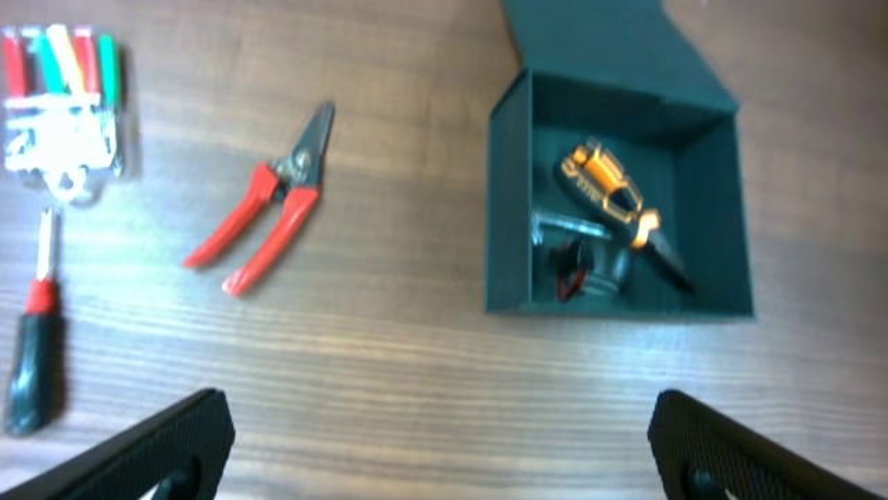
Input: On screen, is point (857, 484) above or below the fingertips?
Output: In the 2D image, point (857, 484) is below the fingertips.
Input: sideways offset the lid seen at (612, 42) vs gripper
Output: 14.6 centimetres to the right.
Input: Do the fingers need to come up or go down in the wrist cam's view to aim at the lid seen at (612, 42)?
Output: Go up.
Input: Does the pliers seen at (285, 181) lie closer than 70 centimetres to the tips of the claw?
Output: Yep
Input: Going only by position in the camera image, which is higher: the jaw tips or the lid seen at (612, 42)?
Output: The lid seen at (612, 42) is higher in the camera image.
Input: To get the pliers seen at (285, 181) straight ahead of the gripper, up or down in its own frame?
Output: For pointing at the pliers seen at (285, 181), the required vertical shift in gripper coordinates is down.
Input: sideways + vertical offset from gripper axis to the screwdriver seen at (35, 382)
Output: The gripper should go 25.4 centimetres to the left and 12.3 centimetres down.
